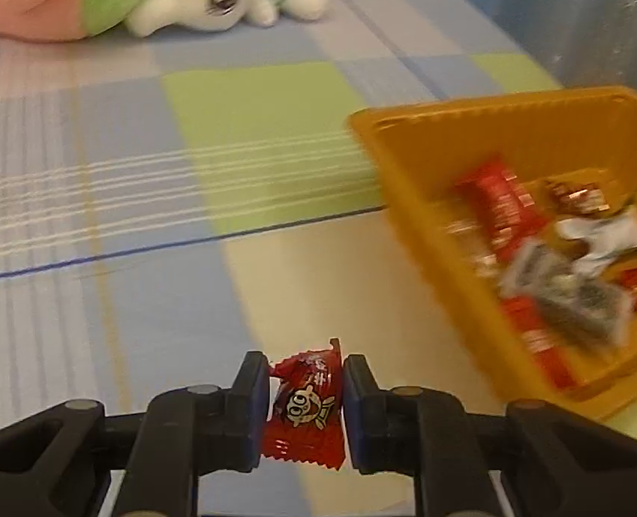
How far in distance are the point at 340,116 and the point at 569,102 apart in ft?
0.581

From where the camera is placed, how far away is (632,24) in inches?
41.19

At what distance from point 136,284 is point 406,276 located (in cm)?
15.5

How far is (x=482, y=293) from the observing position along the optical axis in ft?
0.801

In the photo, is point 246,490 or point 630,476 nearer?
point 630,476

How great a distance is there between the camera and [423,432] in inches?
3.45

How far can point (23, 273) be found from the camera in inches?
11.32

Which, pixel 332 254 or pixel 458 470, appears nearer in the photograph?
pixel 458 470

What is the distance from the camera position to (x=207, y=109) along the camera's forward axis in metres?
0.403

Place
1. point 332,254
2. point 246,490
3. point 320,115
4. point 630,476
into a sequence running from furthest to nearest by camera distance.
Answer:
point 320,115
point 332,254
point 246,490
point 630,476

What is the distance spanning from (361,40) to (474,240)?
264 mm

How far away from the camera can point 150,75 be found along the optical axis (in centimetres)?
42.3

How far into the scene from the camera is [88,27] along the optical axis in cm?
41.5

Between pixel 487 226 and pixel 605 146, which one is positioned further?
pixel 605 146

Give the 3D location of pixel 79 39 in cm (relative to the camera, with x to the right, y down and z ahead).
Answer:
(-21.7, -19.7, 44.7)

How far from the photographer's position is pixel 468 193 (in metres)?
0.355

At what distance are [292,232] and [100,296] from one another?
4.72 inches

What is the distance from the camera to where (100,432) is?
3.53 inches

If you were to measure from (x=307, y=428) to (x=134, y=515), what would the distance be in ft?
0.246

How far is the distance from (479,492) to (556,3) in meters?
0.973

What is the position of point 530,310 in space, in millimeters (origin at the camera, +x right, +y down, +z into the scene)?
(119, 30, 299)

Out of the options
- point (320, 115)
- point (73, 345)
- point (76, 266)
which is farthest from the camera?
point (320, 115)

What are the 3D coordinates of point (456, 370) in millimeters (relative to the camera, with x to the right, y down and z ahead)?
(74, 61, 292)
